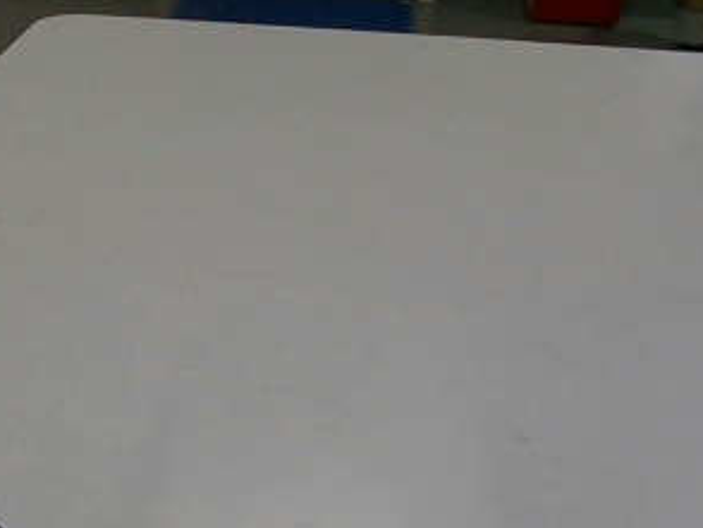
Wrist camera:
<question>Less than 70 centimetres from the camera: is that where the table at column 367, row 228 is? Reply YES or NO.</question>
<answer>YES</answer>
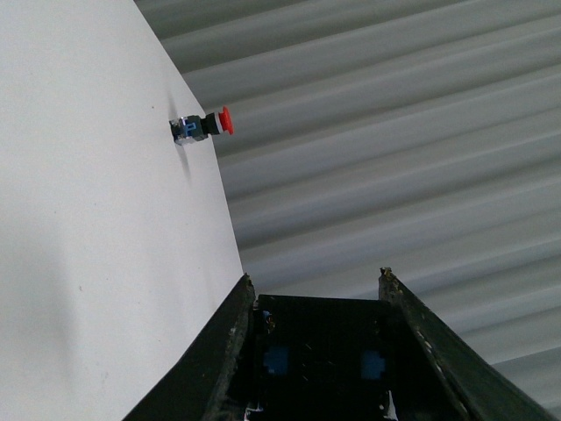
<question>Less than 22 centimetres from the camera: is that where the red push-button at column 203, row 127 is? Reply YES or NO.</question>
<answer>NO</answer>
